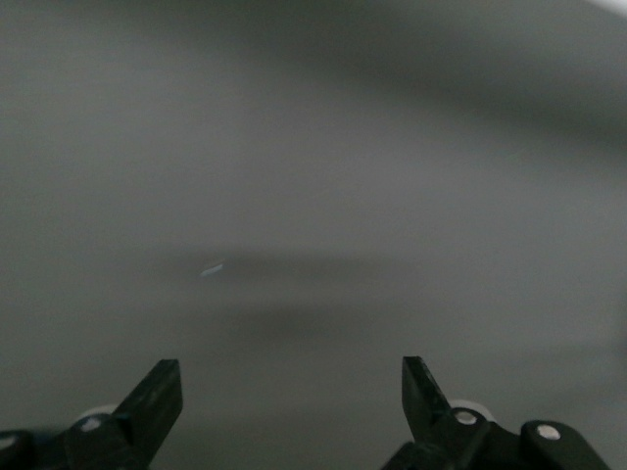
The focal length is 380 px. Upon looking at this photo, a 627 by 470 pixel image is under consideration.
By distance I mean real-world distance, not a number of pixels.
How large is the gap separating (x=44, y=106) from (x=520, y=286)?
0.67 meters

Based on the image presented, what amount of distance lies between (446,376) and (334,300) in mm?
242

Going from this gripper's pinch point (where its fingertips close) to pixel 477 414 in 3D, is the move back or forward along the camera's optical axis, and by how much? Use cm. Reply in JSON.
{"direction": "back", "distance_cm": 5.6}

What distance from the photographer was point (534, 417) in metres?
0.68

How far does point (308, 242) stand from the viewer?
1.519ft

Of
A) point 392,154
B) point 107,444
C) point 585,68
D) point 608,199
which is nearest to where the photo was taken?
point 107,444

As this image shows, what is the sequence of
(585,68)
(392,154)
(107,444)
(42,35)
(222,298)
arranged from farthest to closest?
(585,68) → (392,154) → (222,298) → (42,35) → (107,444)

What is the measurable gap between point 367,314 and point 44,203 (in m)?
0.39

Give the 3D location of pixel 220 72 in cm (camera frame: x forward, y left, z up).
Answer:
(39.5, 10.0, 17.4)

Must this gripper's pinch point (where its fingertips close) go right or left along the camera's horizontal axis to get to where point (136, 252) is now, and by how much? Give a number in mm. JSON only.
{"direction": "left", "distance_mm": 177}

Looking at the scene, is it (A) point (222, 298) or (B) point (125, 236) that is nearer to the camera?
(B) point (125, 236)

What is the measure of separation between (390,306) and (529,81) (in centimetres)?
38.5

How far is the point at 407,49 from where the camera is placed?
1.535 feet

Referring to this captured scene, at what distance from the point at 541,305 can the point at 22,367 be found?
722mm

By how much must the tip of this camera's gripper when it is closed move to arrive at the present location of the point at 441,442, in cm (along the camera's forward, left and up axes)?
(-6.9, -4.2, 1.1)

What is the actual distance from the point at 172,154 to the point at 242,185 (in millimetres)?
78

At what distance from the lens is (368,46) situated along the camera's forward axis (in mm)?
449

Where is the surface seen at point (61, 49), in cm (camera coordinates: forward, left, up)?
(34.2, 23.2, 17.2)

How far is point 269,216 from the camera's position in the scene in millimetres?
440

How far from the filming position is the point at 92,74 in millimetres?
354

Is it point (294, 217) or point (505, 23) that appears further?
point (505, 23)

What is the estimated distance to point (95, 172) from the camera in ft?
1.21

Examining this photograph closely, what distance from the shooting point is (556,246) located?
2.057ft

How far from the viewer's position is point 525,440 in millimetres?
96

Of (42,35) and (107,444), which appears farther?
(42,35)

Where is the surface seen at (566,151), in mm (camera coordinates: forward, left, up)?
(599, -398, 140)

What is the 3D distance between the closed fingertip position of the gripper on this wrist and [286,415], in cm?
37.0
